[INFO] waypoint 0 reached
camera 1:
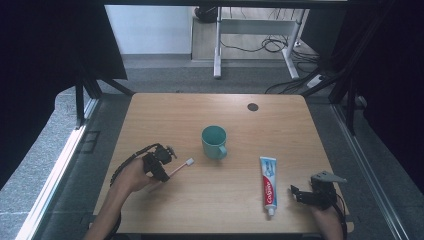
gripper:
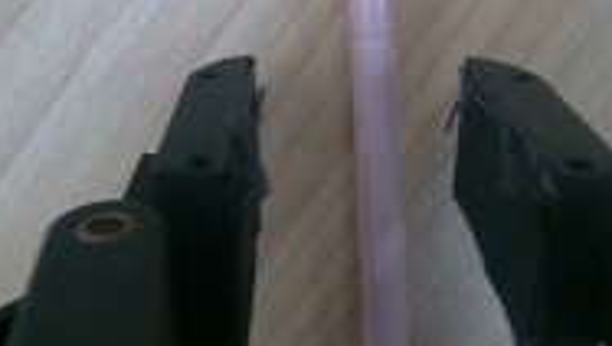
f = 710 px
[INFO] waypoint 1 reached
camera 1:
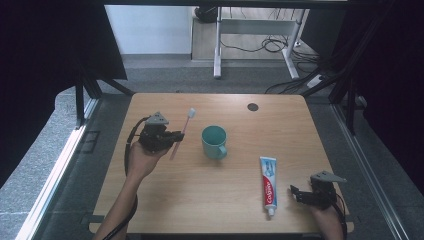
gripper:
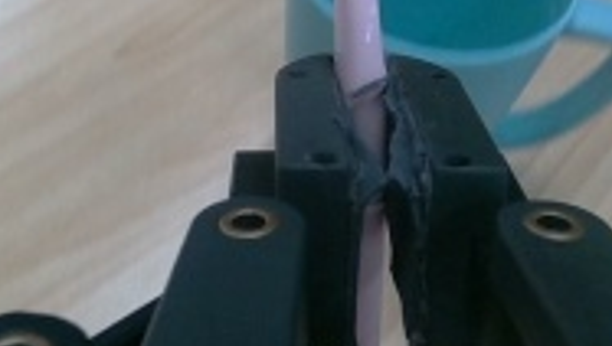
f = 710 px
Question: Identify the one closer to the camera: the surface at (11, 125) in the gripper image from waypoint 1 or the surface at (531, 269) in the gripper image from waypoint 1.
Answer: the surface at (531, 269) in the gripper image from waypoint 1

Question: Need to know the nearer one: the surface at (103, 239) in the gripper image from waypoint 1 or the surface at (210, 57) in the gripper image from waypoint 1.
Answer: the surface at (103, 239) in the gripper image from waypoint 1

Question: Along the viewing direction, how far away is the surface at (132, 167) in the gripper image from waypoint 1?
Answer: 272mm

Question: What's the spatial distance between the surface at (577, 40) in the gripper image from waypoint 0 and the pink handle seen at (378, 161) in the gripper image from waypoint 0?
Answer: 41mm

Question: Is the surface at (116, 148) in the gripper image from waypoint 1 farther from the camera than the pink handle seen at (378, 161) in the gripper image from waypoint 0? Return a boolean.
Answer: true

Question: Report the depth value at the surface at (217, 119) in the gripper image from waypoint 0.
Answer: 86mm

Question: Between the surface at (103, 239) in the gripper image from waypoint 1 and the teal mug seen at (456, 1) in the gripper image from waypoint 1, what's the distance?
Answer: 155mm

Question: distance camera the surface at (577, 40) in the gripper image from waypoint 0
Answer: 122mm

